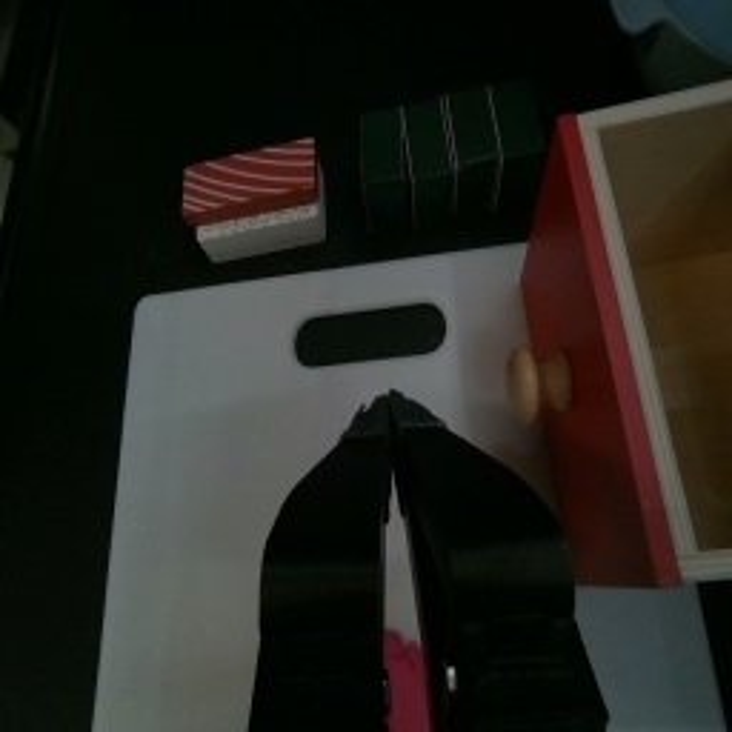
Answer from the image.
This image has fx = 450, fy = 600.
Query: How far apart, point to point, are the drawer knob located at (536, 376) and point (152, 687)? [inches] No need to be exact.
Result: 8 in
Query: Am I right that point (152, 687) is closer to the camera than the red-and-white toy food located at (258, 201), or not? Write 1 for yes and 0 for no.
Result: 1
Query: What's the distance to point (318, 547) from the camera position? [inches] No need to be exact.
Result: I'd say 3 in.
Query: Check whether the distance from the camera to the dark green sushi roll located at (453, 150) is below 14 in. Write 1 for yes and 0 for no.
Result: 1
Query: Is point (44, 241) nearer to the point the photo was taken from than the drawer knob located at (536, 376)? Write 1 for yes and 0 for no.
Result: 0
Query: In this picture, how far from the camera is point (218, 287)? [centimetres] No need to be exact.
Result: Maybe 28 cm.
